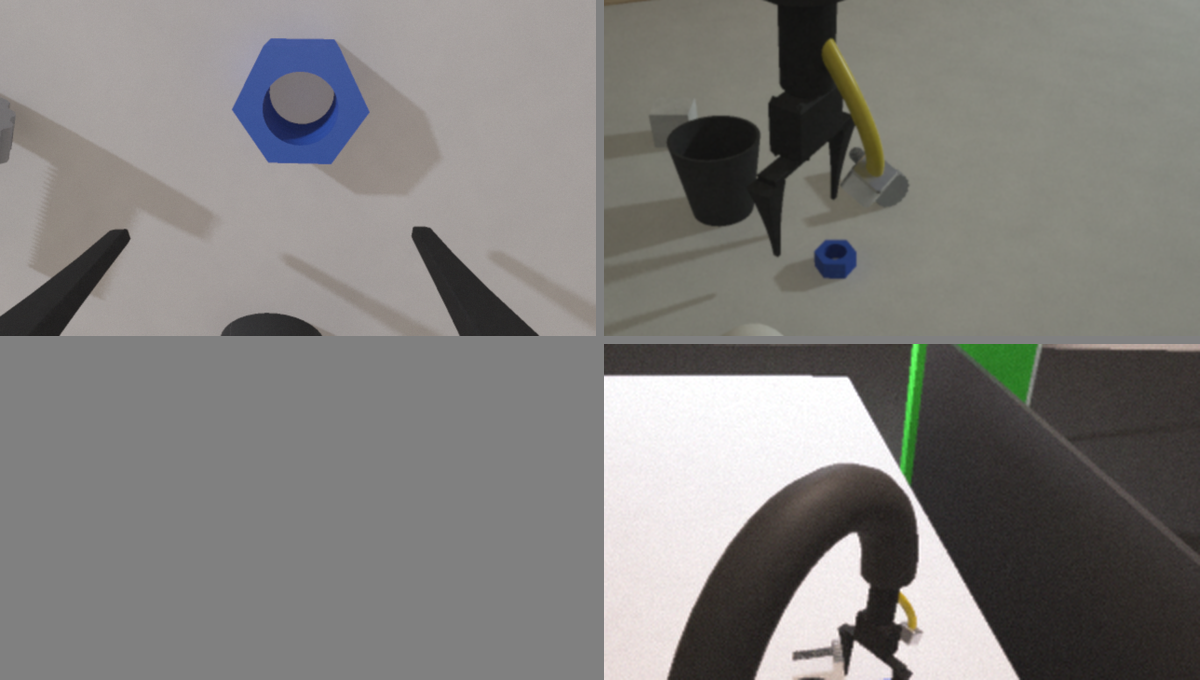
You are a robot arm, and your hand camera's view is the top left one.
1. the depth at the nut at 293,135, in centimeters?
9 cm
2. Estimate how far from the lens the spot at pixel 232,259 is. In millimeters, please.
132 mm
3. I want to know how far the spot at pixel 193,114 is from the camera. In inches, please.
4 in
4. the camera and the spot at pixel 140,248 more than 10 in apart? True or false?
false
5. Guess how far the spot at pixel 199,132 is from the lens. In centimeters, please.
10 cm
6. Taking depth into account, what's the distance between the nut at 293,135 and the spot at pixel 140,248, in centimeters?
9 cm
